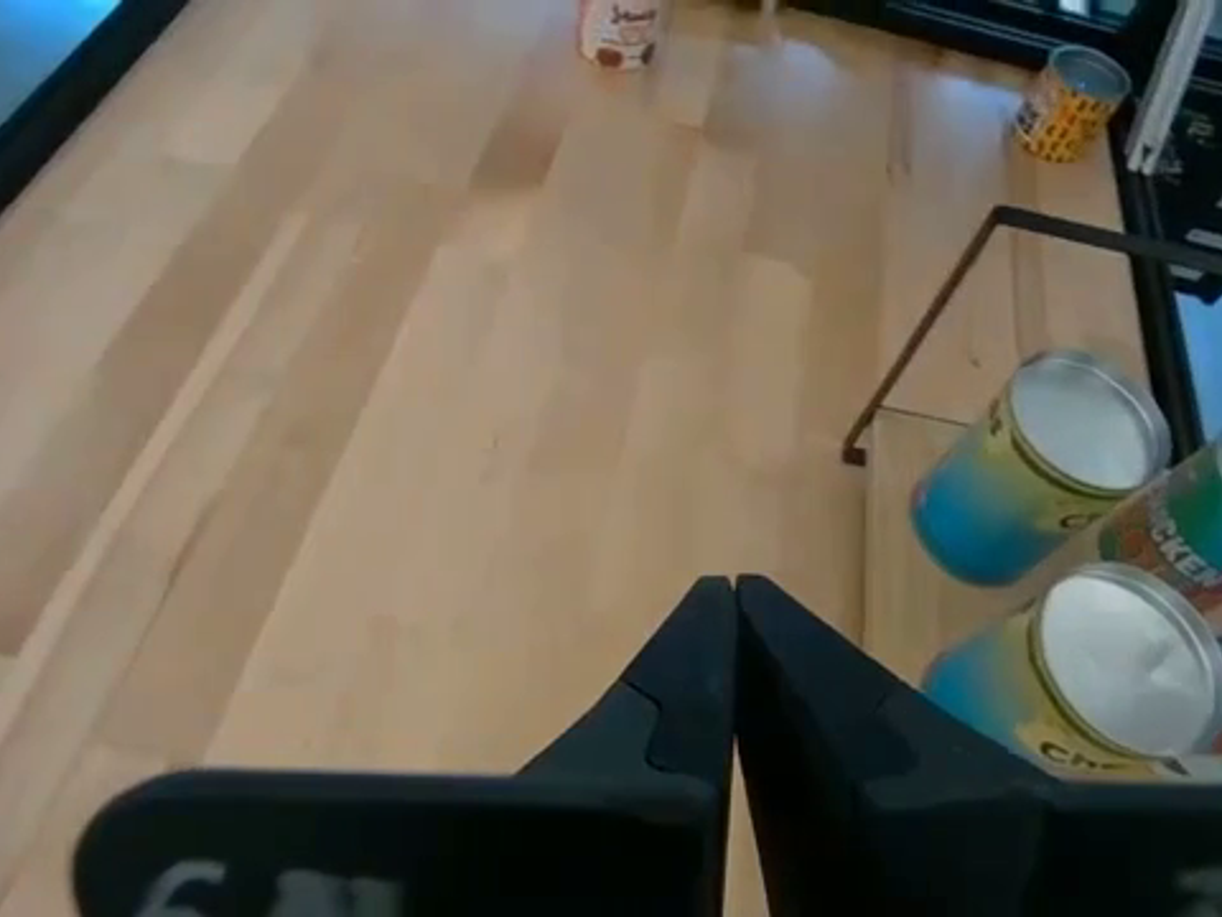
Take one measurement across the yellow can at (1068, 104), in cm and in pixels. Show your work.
Physical size: about 6.0 cm
Edges: (1036, 82), (1101, 126)
Apparent size = sqrt((1101 - 1036)^2 + (126 - 82)^2) = 78 px
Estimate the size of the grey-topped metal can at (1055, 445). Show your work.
Physical size: about 11.4 cm
Edges: (925, 545), (1135, 384)
Apparent size = sqrt((1135 - 925)^2 + (545 - 384)^2) = 265 px
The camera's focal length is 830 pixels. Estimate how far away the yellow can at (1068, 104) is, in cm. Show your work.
Depth = focal length * physical size / apparent size = 830 * 6.0 / 78 = 63.8 cm
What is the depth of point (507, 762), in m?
0.368
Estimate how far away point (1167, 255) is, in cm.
32.6
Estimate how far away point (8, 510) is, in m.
0.391
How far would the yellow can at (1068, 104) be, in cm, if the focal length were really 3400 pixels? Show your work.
Depth = focal length * physical size / apparent size = 3400 * 6.0 / 78 = 261.5 cm
